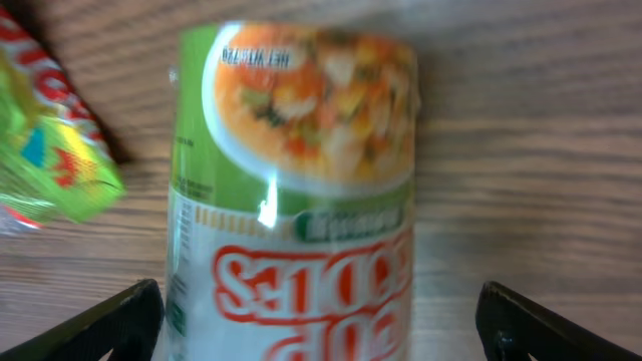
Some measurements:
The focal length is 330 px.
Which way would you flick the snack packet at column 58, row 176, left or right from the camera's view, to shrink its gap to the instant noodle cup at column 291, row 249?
Right
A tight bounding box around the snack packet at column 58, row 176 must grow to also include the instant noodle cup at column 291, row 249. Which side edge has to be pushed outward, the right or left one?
Right
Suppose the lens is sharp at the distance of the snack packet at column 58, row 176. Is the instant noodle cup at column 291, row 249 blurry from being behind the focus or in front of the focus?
In front of the focus
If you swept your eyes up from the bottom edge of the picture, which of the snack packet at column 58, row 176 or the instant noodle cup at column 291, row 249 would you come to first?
The instant noodle cup
